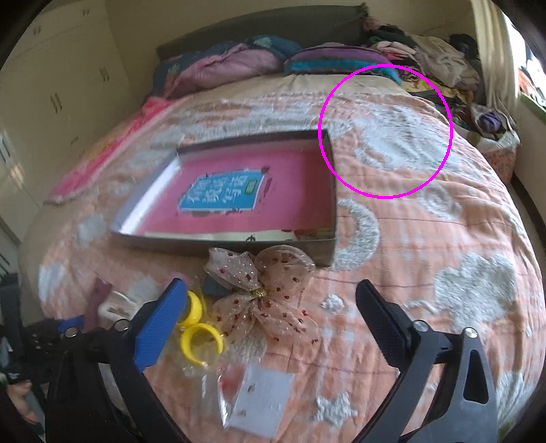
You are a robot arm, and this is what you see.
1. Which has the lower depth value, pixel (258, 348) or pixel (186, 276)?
pixel (258, 348)
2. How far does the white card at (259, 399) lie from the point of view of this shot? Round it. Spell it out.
five inches
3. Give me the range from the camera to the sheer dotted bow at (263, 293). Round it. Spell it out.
seven inches
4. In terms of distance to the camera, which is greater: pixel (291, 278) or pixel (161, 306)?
pixel (291, 278)
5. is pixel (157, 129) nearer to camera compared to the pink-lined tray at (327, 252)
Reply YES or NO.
NO
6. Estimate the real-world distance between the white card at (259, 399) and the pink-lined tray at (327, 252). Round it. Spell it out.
six inches
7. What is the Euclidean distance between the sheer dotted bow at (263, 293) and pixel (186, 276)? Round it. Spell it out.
four inches
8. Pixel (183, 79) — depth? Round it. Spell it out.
thirty-nine inches
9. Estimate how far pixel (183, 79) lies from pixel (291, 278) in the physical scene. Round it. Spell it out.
fifty-five inches
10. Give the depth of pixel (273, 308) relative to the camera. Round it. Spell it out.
six inches
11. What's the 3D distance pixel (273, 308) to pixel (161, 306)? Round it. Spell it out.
four inches
